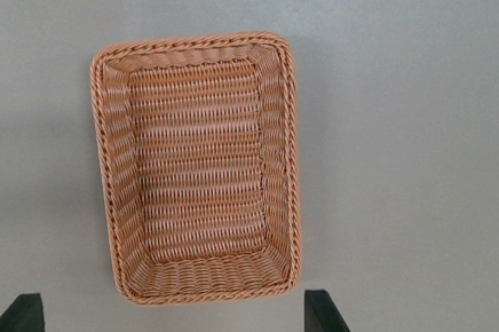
The gripper-frame move from the fingertips to the basket seen at (195, 113) is 0.3 centimetres to the right, 4.1 centimetres up and 44.1 centimetres forward.
